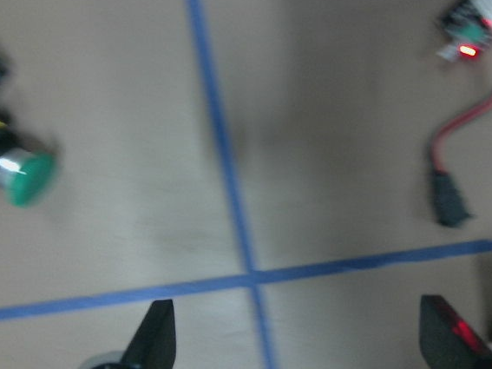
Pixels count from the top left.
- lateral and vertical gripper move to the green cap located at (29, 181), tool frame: 0.162 m to the left, then 0.034 m up.
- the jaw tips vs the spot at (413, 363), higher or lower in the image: Higher.
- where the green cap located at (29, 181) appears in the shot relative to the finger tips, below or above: Above.
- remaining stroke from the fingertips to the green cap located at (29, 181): 0.100 m.
